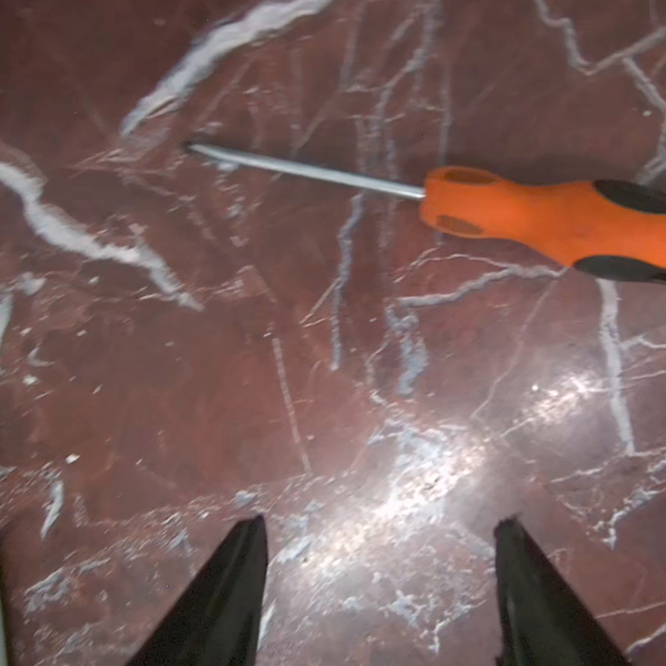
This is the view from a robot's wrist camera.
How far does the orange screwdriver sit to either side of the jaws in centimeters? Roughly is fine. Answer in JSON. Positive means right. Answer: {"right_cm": 7}
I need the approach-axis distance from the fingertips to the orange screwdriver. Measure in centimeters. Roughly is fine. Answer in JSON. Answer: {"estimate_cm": 7}
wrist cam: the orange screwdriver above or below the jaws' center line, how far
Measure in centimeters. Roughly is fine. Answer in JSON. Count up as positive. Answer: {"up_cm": 4}
